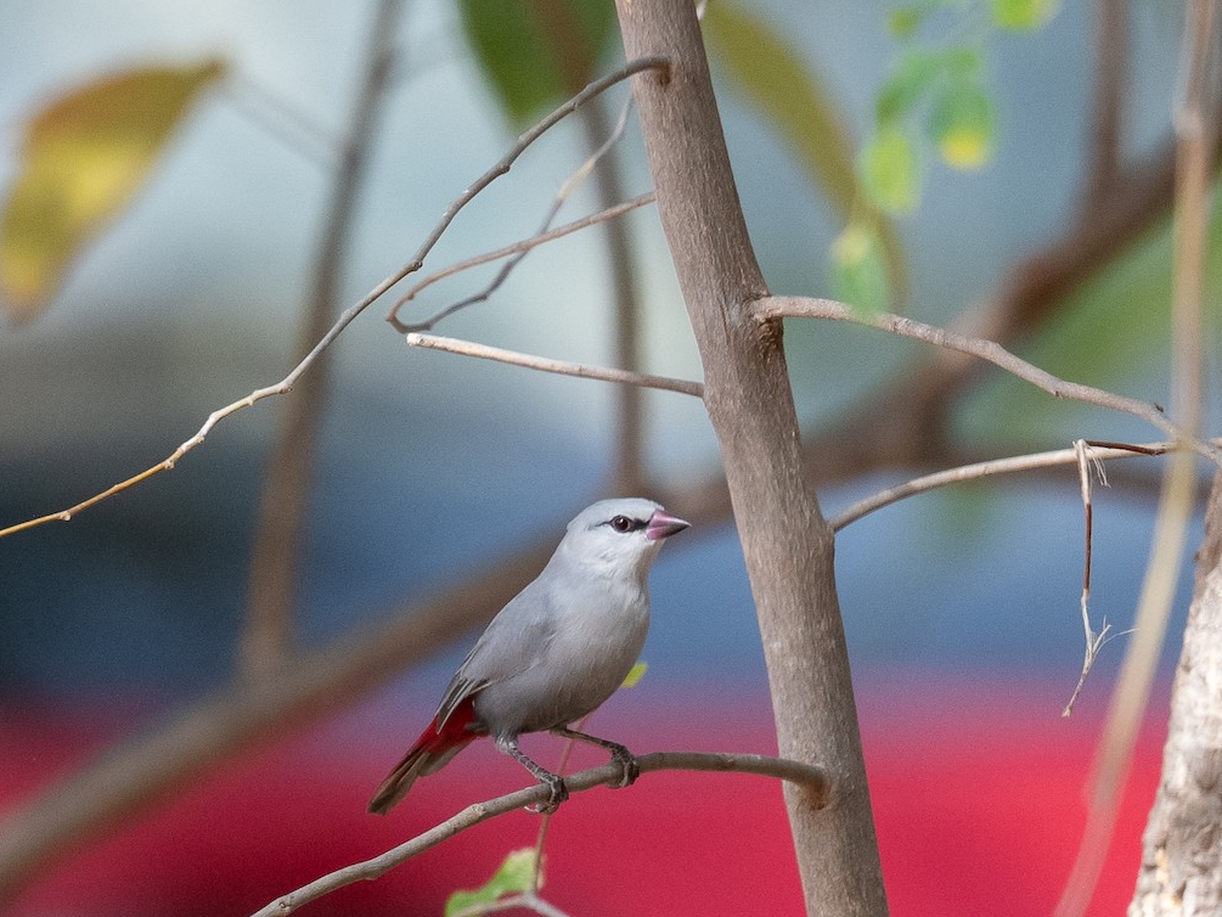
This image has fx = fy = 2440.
camera-to-forked twig at (354, 308) distance (centimeters): 54
sensor-to-bird at (551, 652) distance (centimeters): 64
real distance the forked twig at (354, 308) to the bird at (551, 652) (centimeters): 14
real length of the bird at (551, 652) (centimeters): 11
